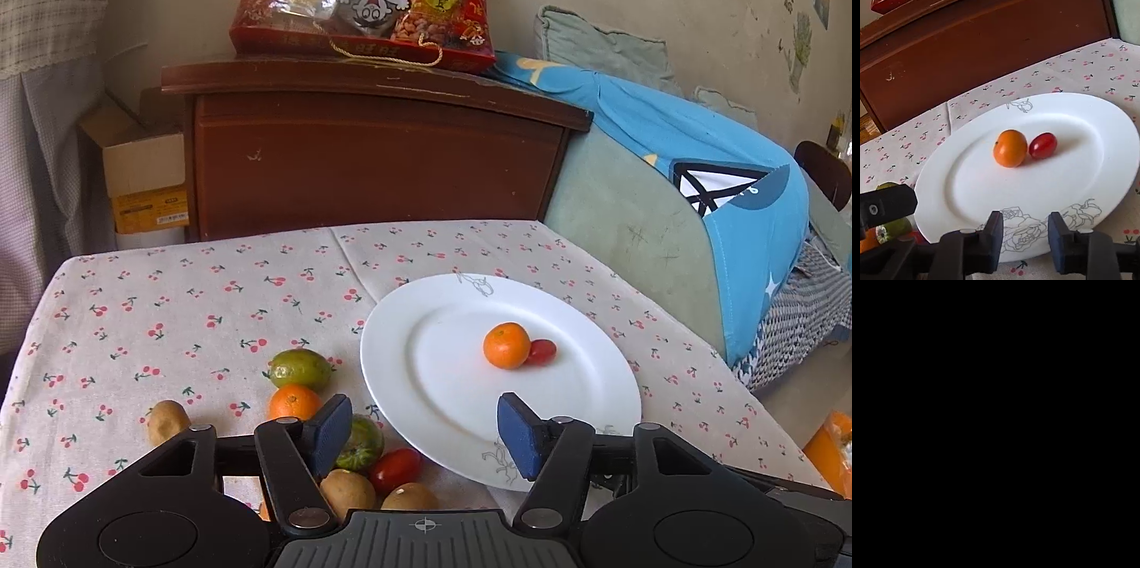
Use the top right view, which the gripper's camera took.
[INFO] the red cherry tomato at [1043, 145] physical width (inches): 1
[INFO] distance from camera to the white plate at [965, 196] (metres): 0.24
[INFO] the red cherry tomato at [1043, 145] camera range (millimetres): 247
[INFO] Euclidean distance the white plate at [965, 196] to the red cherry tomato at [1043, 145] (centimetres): 8
